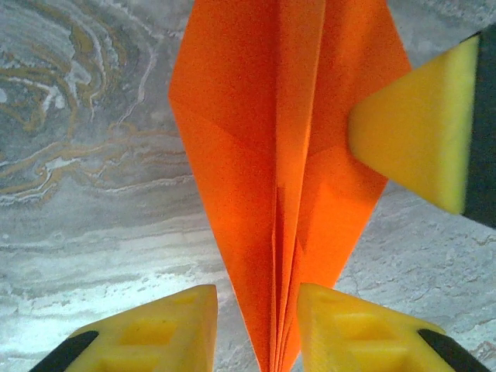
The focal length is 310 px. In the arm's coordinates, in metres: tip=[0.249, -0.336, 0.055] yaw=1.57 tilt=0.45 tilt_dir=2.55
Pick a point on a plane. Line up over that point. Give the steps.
Plane: at (256, 155)
Going straight down, the gripper lands at: (243, 279)
Error right in the image ≈ 0.005 m
Error up in the image ≈ 0.045 m
Image right, in the arm's axes = (cos(yaw), sin(yaw)) = (cos(1.57), sin(1.57)) = (0.001, 1.000)
Image up, in the arm's axes = (-sin(yaw), cos(yaw)) = (-1.000, 0.001)
Move = error right × image right + error up × image up = 0.005 × (0.001, 1.000) + 0.045 × (-1.000, 0.001) = (-0.045, 0.005) m
Target = tip + move = (0.249, -0.336) + (-0.045, 0.005) = (0.204, -0.331) m
Length of the move = √((-0.045)² + 0.005²) = 0.045 m
Lined up to begin with (within 0.02 m)? 0.045 ≥ 0.02, so no
